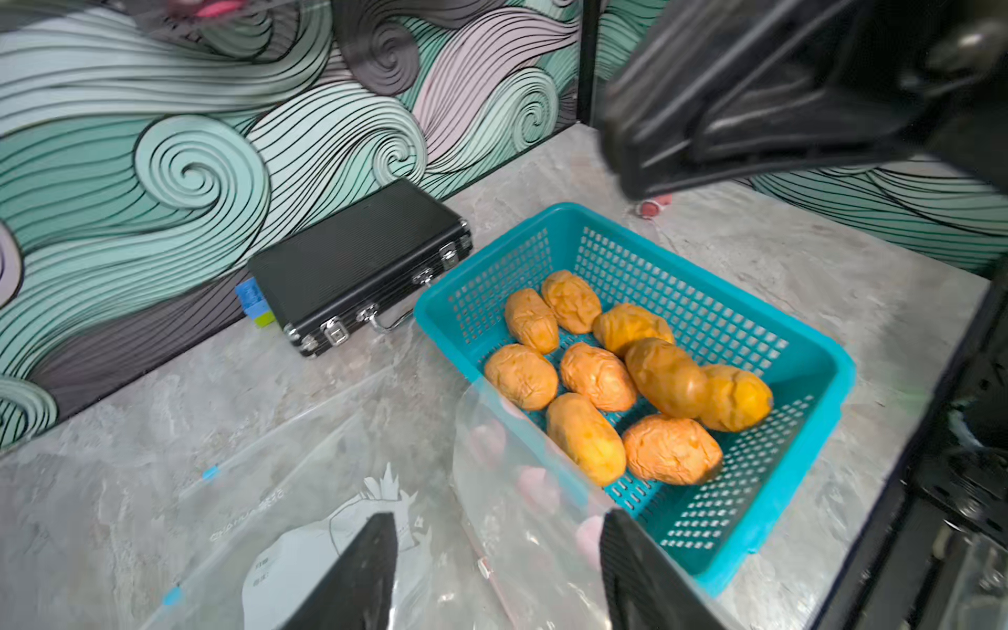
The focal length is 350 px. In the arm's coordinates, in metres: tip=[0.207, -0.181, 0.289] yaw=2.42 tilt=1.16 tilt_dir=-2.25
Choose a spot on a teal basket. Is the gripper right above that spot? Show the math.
Teal basket: pixel (712, 521)
Going straight down, the gripper lands at: (533, 599)
Error right in the image ≈ 0.144 m
Error up in the image ≈ 0.040 m
Image right, in the arm's axes = (cos(yaw), sin(yaw)) = (cos(2.42), sin(2.42)) = (-0.751, 0.661)
Image up, in the arm's axes = (-sin(yaw), cos(yaw)) = (-0.661, -0.751)
Move = error right · image right + error up · image up = 0.144 · (-0.751, 0.661) + 0.040 · (-0.661, -0.751) = (-0.135, 0.065) m
Goal = tip + move = (0.207, -0.181) + (-0.135, 0.065) = (0.072, -0.116) m
Distance to move = √((-0.135)² + 0.065²) = 0.150 m
Lined up (within 0.02 m)? 0.150 ≥ 0.02, so no
